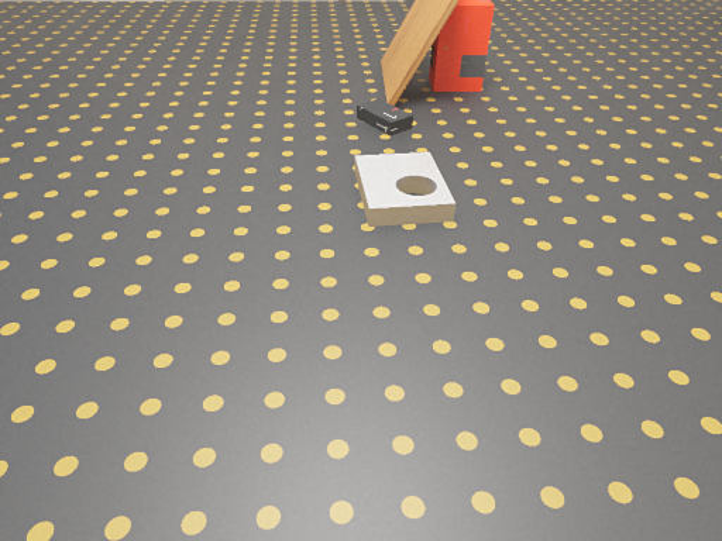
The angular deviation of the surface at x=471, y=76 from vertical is 0 deg.
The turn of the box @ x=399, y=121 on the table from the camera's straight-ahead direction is 39 deg.
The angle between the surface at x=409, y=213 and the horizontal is 89 deg.
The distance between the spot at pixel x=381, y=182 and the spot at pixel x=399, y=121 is 5.1in.
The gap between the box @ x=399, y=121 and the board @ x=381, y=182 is 2.7in.
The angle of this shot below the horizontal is 38 deg.
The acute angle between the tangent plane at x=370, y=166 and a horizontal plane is 0 deg.
